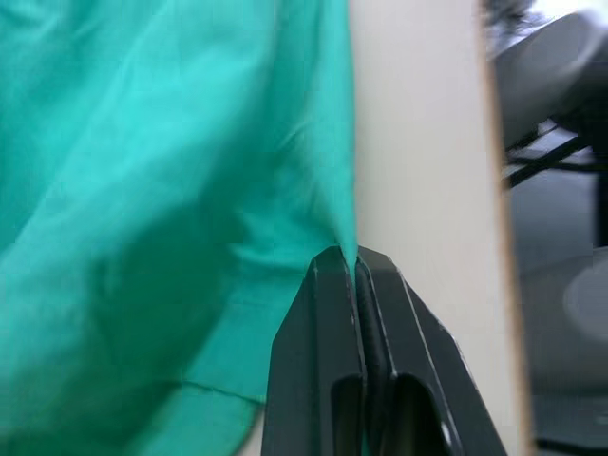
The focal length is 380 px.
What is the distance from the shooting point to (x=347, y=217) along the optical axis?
3.67 inches

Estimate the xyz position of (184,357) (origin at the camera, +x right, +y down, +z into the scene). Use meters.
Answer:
(-0.031, 0.035, 0.099)

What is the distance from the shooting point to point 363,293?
2.77 inches

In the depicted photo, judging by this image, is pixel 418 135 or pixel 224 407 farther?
pixel 418 135

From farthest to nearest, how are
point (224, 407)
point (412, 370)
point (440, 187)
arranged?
point (440, 187)
point (224, 407)
point (412, 370)

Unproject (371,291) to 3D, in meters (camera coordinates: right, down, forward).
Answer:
(0.013, 0.012, 0.069)

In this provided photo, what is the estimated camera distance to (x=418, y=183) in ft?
0.447

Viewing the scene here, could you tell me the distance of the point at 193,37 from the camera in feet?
0.382

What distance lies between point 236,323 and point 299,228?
31mm

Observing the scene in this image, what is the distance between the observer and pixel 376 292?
6.9 centimetres

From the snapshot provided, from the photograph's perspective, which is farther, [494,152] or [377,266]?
[494,152]

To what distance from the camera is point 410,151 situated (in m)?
0.143

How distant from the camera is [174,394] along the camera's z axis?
9.8 centimetres

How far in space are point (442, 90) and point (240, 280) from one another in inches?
4.71

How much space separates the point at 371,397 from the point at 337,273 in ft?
0.077

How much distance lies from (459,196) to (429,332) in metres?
0.084

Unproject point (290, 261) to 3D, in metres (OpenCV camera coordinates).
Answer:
(-0.003, 0.009, 0.103)

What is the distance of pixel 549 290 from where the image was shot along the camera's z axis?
0.890 ft

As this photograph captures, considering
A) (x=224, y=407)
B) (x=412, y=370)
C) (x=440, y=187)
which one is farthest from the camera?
(x=440, y=187)

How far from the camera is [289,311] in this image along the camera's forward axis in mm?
70

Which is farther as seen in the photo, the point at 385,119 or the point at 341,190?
the point at 385,119

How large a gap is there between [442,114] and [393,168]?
3.7 centimetres
